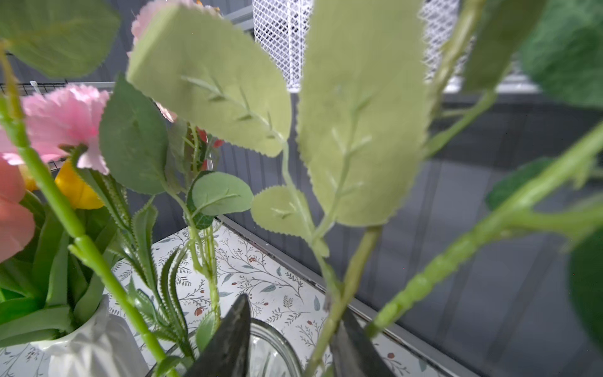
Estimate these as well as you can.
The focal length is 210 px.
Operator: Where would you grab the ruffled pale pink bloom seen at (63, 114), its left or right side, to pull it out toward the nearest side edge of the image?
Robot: Left.
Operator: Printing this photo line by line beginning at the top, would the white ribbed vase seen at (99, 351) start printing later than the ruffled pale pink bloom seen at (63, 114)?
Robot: Yes.
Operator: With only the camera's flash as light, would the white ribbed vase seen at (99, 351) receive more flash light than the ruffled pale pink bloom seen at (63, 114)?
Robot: No.
